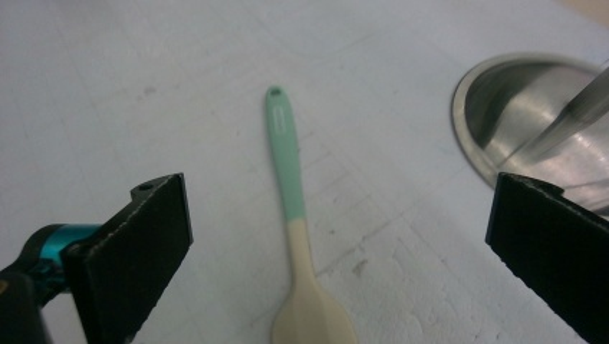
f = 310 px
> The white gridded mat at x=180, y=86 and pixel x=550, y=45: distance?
0.295 metres
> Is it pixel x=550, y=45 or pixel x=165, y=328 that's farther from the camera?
pixel x=550, y=45
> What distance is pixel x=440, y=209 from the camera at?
0.183 metres
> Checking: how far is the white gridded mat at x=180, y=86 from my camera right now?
0.237 metres
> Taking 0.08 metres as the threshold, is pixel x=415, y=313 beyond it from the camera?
yes
